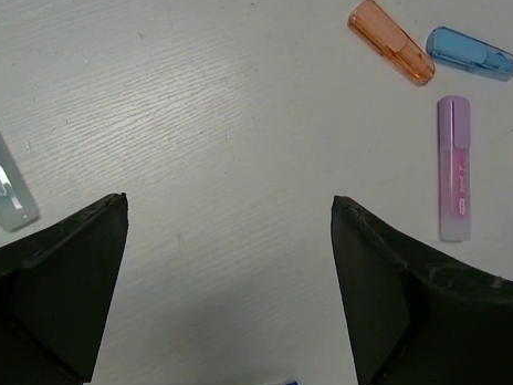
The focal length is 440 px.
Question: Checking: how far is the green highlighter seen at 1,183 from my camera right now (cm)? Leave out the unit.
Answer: 28.3

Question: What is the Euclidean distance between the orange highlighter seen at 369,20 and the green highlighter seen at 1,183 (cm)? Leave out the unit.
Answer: 29.7

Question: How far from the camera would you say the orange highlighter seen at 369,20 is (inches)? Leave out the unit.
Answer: 13.7

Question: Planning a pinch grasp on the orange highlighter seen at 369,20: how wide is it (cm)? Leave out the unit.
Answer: 2.6

